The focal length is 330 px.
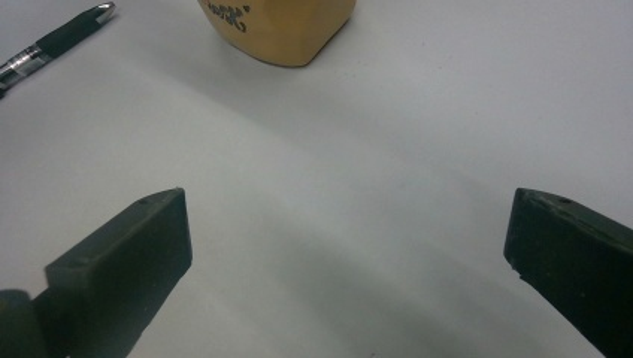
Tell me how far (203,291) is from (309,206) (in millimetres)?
55

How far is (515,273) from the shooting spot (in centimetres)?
11.3

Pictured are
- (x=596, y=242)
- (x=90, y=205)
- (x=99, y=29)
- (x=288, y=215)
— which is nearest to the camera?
(x=596, y=242)

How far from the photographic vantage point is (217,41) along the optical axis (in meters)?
0.192

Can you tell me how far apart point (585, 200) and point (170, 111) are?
0.192 meters

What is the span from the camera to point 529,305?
0.108 metres

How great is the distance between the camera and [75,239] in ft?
0.503

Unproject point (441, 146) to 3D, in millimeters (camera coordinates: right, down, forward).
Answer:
(53, -13, 137)

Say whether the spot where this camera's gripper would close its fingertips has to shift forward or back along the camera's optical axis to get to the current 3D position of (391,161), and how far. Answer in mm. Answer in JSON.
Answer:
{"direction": "forward", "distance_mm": 27}

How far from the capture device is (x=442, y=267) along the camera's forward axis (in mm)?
118

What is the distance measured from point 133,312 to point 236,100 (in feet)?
0.409

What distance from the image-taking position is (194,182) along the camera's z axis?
0.154 metres

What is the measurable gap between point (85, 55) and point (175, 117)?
96 millimetres

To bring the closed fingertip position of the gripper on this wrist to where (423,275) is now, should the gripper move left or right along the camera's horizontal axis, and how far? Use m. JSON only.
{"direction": "right", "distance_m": 0.030}

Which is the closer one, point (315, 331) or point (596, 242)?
point (596, 242)

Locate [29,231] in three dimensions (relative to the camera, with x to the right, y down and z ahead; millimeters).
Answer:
(-142, 27, 160)

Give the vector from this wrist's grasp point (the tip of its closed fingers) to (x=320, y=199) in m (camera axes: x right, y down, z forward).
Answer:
(-0.007, 0.002, 0.026)

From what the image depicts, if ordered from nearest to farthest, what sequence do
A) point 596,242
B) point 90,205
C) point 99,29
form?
point 596,242, point 90,205, point 99,29

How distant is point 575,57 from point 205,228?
0.180 m

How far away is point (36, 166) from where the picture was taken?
17.7 cm

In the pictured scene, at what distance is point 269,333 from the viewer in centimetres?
12.0

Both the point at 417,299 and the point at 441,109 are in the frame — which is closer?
the point at 417,299

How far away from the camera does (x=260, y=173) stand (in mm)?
149

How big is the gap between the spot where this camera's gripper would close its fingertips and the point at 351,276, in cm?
3.3

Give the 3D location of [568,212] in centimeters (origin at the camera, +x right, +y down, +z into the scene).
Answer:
(5.4, 0.7, 6.9)

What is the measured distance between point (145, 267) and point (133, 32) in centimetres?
20.1

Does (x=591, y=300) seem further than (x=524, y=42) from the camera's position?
No
